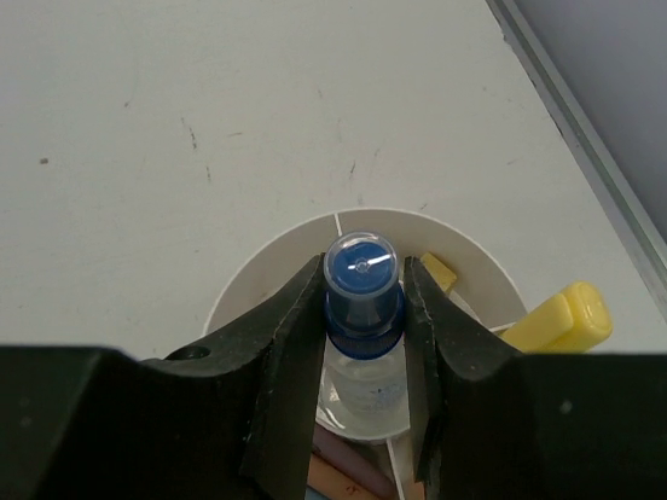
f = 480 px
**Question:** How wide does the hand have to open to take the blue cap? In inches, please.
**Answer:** 0.7

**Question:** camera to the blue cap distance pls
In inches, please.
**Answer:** 4.4

